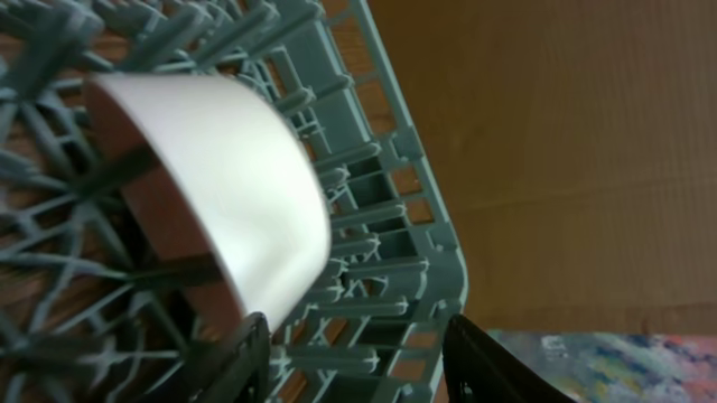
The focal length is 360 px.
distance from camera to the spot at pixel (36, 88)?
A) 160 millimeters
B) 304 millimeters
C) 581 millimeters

A

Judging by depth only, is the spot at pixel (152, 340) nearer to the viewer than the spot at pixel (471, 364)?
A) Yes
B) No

B

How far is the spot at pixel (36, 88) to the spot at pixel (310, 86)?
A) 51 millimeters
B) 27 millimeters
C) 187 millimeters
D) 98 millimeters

C

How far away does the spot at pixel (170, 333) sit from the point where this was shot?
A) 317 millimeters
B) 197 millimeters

B

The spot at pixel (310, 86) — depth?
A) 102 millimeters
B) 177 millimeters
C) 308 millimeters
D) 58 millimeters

C

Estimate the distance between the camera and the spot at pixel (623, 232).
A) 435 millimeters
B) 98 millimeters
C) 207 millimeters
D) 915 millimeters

A

